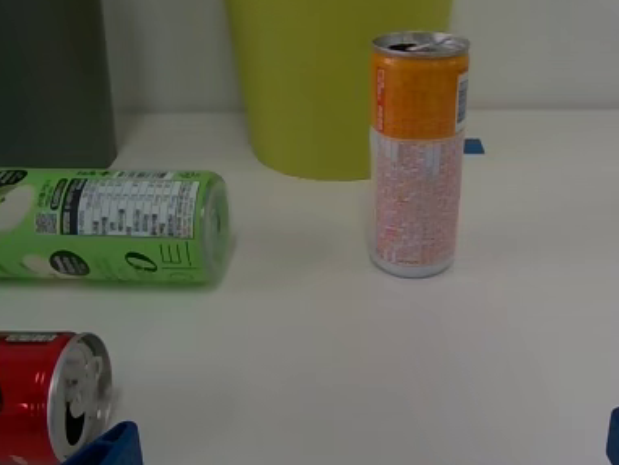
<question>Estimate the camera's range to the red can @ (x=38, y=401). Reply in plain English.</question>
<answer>That's 23.2 cm.</answer>
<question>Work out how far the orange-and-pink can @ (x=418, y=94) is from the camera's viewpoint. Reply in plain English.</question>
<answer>I'd estimate 32.2 cm.</answer>
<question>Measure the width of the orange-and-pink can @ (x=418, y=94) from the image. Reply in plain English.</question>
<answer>Just about 5.0 cm.</answer>
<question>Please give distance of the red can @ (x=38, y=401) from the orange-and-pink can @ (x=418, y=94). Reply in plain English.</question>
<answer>Around 21.8 cm, point to point.</answer>
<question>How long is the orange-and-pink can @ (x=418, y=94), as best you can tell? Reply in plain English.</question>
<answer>Looks like 13.9 cm.</answer>
